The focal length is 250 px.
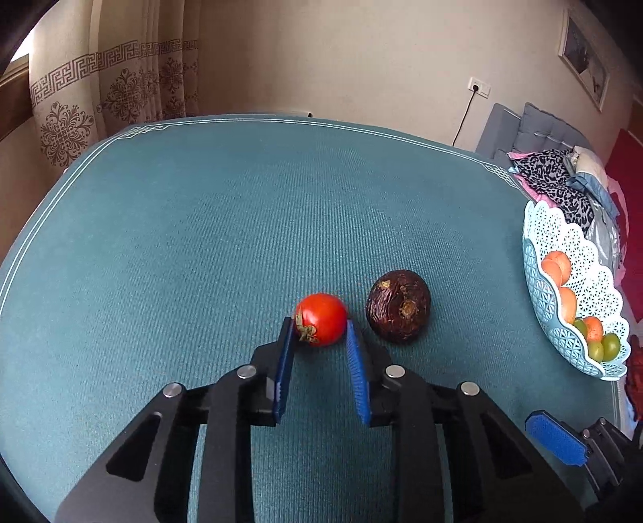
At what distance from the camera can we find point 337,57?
89.4cm

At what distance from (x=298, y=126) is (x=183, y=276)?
0.281 metres

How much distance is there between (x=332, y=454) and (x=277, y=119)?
0.398 m

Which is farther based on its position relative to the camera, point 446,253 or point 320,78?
point 320,78

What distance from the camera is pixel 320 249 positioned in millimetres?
173

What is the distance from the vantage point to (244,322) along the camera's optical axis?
0.429 feet

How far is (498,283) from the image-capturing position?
18.3 cm

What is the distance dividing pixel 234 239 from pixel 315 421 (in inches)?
4.99

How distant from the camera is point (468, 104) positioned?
1077mm

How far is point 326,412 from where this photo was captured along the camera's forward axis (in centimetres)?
10.7

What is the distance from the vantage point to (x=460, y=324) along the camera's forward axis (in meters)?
0.152

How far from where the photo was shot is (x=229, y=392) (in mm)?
67

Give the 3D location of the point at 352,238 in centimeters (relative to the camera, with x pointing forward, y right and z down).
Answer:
(18.6, 2.6, -1.9)

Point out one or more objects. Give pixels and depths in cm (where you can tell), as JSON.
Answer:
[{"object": "small red tomato", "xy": [321, 317], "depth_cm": 11.8}, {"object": "basket", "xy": [536, 225]}, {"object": "dark wrinkled fruit", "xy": [399, 312], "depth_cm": 12.3}, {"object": "teal tablecloth", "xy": [241, 225], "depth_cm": 17.6}]

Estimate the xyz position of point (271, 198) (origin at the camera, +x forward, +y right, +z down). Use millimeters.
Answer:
(200, -40, -55)

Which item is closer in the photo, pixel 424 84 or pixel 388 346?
pixel 388 346

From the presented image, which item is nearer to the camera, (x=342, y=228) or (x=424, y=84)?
(x=342, y=228)

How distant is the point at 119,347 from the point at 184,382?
4.8cm
